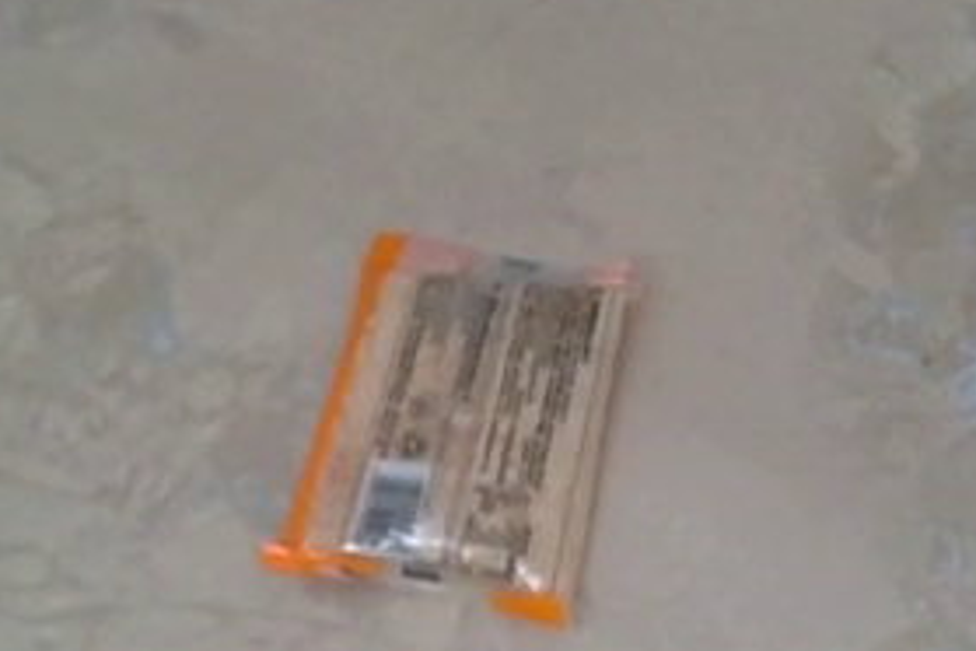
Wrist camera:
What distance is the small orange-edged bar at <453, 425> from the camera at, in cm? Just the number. 34.6
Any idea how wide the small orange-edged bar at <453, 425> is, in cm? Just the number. 7.3
